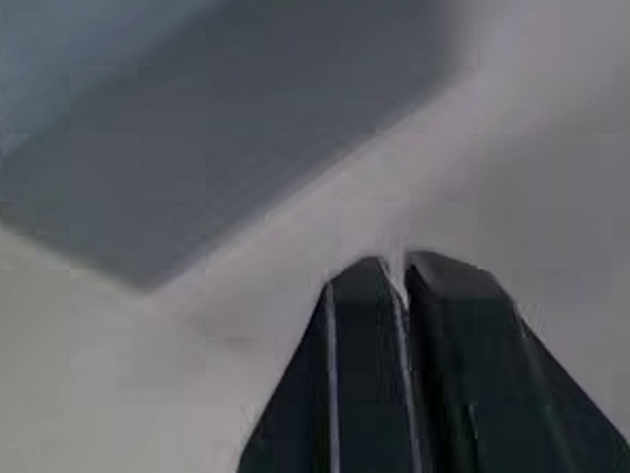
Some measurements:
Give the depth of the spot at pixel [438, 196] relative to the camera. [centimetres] 15.0
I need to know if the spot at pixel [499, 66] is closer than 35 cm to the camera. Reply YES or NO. YES
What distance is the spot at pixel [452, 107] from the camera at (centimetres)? 15.3
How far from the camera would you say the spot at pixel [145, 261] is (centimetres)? 14.1
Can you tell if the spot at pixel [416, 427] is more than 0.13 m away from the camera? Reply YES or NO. NO
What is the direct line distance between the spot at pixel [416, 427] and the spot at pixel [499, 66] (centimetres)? 10.2
